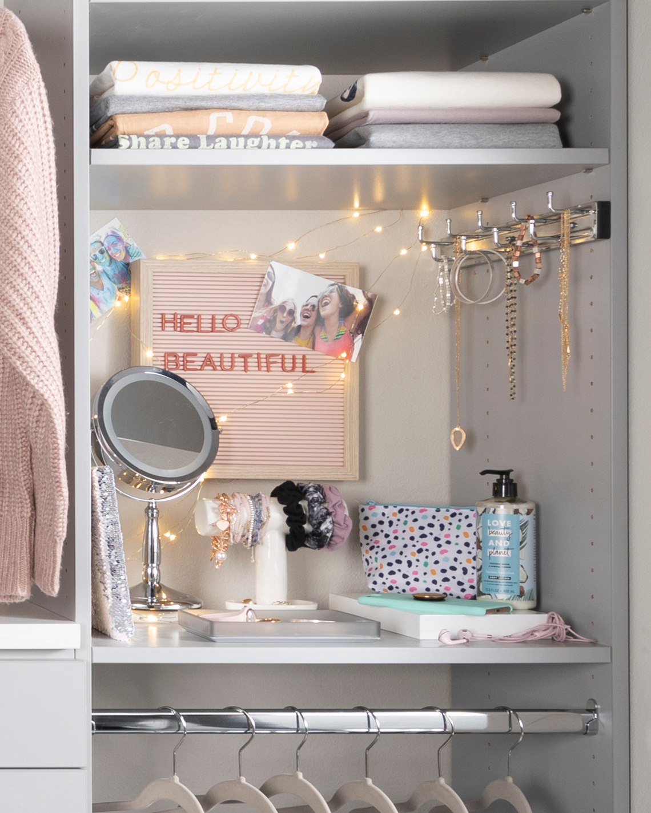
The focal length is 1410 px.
Identify whichever of the teardrop pendant necklace at (458, 430) and the silver rectangular tray lies farther from the camera.

The teardrop pendant necklace

In this photo, does the pink cord lie less than 3 m from the point the shot was taken from?

Yes

What distance is the white tray box from the camera at? Give it in metres.

Approx. 1.61 m

How far back from the lens is the chrome closet rod? Give it in metres.

Approx. 1.56 m

How far is it from the chrome closet rod at (341, 721) over to the folded pink blanket at (441, 117)? Give it in metres.

Approx. 0.70 m

distance camera the folded pink blanket
Give it in metres.

Approx. 1.64 m

